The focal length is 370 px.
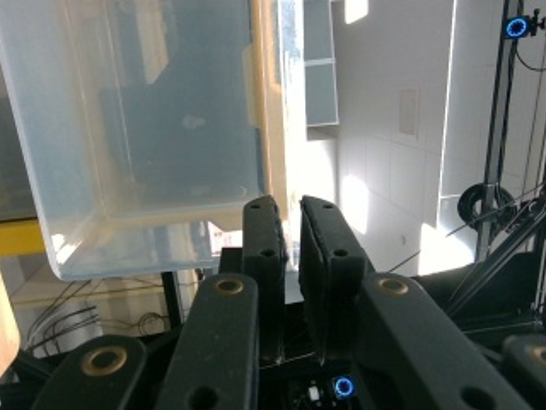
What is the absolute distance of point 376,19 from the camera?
93.95 inches

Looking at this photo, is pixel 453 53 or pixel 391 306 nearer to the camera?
pixel 391 306

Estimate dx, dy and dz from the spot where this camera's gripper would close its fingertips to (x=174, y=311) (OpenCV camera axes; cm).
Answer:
(-31.4, 33.0, 104.3)

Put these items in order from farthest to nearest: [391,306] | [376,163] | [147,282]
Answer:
1. [376,163]
2. [147,282]
3. [391,306]

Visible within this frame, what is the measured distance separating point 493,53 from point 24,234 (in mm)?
1964

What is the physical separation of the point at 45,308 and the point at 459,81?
7.081ft

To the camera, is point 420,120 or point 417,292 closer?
point 417,292

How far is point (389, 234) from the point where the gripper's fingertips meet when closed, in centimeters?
276.4

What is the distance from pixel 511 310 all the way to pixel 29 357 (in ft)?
5.599

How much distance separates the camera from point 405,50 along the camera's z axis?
2.211m

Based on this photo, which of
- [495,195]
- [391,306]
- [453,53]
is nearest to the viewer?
[391,306]

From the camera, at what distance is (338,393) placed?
1297 millimetres

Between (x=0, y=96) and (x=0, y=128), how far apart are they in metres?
0.016

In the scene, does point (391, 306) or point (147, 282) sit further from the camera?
point (147, 282)

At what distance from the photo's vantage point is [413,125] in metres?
2.265

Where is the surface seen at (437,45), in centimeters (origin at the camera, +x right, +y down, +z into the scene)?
(85.9, -83.4, 196.6)

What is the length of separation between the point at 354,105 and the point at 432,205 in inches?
40.12

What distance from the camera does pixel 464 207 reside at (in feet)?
5.598

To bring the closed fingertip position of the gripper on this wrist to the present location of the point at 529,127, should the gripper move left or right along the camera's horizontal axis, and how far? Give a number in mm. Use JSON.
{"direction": "right", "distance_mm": 1067}

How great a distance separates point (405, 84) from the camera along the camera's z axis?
227.2 cm

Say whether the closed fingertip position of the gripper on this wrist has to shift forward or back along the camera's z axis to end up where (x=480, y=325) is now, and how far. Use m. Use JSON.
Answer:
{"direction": "forward", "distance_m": 1.270}

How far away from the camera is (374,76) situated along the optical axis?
8.317 ft

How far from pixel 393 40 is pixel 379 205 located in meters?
1.134

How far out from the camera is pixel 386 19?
2299mm

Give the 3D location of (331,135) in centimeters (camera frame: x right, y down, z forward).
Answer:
(49.4, -58.5, 316.5)

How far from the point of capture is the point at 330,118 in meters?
2.808

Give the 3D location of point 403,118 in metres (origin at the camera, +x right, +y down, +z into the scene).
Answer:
(0.811, -0.537, 2.344)
